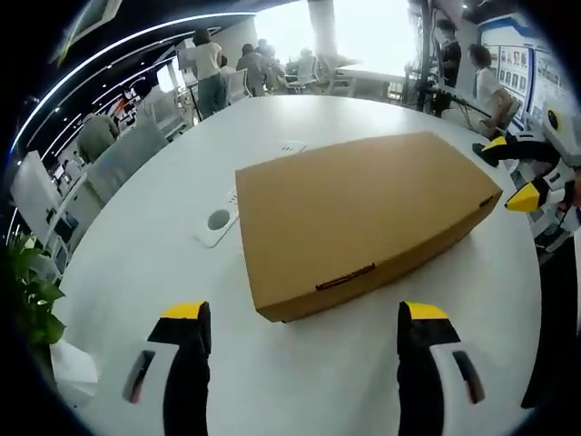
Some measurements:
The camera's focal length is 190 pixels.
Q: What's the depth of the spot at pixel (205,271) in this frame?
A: 23.5 cm
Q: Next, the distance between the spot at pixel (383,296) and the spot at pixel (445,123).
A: 69.0 cm
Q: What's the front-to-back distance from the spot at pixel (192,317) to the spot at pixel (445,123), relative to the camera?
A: 40.7 cm
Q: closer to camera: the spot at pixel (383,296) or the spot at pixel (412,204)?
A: the spot at pixel (412,204)
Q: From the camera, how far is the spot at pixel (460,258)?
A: 19.5 cm
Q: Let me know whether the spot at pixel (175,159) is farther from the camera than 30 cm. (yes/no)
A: yes
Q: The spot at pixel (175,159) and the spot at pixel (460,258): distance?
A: 72.7 cm
